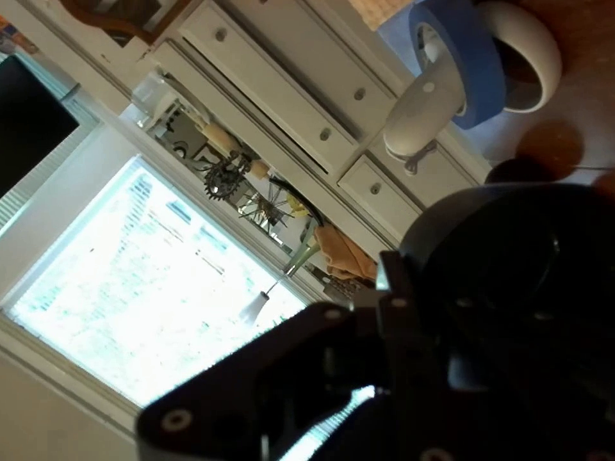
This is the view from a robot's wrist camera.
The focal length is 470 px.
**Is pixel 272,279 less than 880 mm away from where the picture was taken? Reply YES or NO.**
NO.

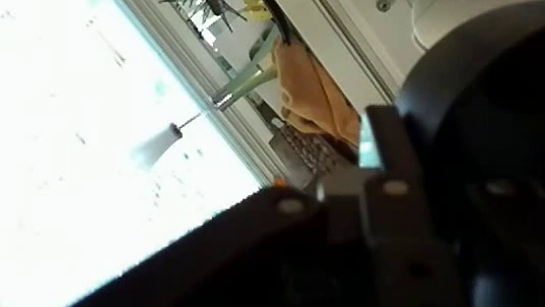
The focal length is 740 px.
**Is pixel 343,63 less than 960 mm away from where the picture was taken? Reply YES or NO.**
NO.

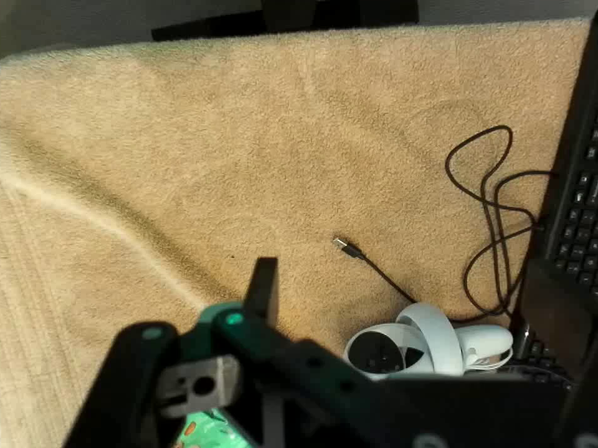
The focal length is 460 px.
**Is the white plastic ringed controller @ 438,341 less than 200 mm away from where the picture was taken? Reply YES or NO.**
NO.

